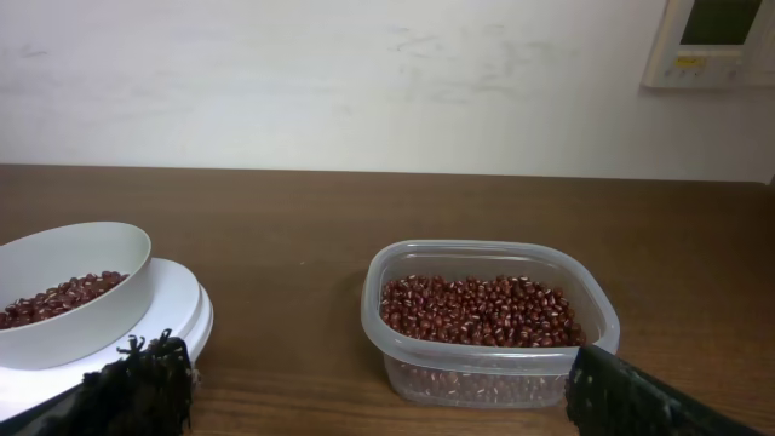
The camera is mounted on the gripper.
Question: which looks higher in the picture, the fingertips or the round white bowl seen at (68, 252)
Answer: The round white bowl seen at (68, 252).

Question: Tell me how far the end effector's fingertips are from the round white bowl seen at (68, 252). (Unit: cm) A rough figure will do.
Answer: Approximately 33 cm.

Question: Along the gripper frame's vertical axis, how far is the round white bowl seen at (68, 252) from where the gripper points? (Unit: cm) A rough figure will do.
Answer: Down: 8 cm.

